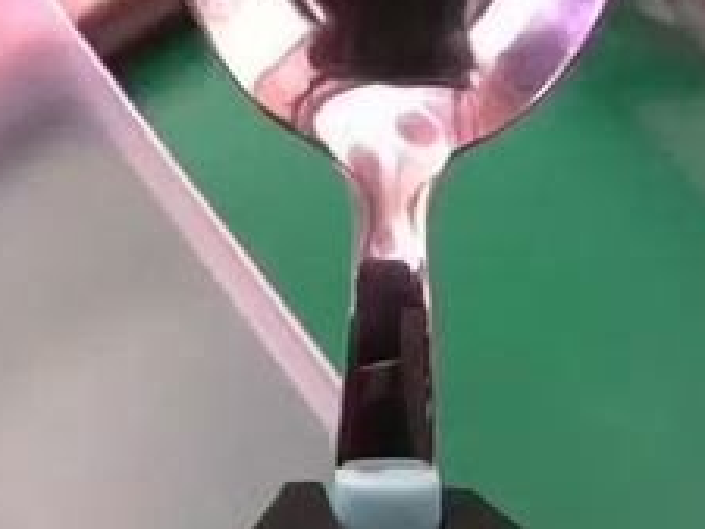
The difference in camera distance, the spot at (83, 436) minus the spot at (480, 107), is 7.8 inches.
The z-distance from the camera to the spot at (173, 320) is 12.2 inches.
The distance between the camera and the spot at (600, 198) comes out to 12.3 inches.
